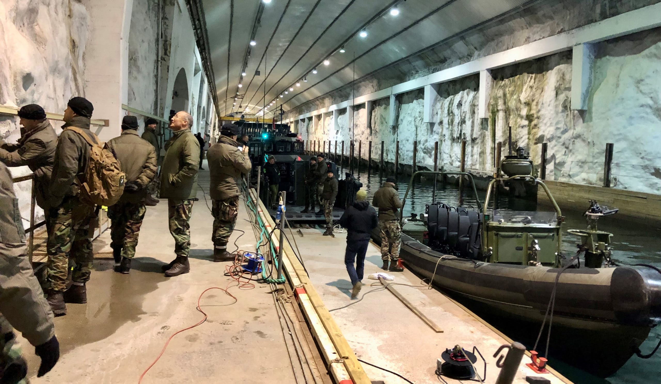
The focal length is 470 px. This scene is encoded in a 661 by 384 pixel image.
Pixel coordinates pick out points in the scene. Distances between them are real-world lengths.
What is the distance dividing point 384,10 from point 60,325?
62.5 feet

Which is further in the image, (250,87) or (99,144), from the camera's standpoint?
(250,87)

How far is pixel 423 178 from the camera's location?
1129 inches

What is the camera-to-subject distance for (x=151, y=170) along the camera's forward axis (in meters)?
4.80

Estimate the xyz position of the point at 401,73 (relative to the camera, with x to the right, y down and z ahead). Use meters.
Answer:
(4.16, -6.94, 27.72)

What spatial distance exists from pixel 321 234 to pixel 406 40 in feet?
49.5

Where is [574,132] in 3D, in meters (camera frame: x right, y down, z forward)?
(7.94, -1.95, 15.45)

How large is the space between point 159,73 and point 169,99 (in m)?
0.95

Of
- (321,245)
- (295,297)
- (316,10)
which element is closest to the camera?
(295,297)

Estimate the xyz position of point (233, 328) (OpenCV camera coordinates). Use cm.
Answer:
(-77, 108, 374)

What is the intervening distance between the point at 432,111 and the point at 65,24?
2070cm

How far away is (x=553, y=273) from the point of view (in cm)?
546

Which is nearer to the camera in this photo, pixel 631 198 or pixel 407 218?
pixel 407 218

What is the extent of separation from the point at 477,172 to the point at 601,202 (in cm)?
722

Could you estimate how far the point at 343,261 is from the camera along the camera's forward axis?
869 cm

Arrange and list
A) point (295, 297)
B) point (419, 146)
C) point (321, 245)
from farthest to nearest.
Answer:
1. point (419, 146)
2. point (321, 245)
3. point (295, 297)

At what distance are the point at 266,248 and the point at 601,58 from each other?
13.0 metres

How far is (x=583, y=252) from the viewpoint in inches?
408

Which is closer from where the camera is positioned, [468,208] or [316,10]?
[468,208]

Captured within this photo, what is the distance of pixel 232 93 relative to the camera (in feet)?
161

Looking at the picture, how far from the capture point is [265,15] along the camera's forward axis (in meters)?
21.5

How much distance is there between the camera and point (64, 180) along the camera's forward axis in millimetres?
3490

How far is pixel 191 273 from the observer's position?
5.06 m
